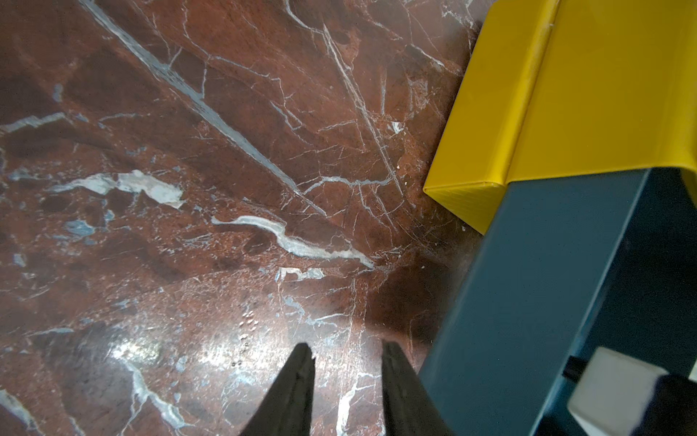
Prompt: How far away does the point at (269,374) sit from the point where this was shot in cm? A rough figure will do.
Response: 17 cm

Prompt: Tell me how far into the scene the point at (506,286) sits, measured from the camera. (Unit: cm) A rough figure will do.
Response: 14 cm

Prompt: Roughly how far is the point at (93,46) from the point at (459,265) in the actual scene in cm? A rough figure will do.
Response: 31 cm

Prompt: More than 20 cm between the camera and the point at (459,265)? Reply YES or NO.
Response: YES

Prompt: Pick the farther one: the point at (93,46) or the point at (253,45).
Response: The point at (253,45)

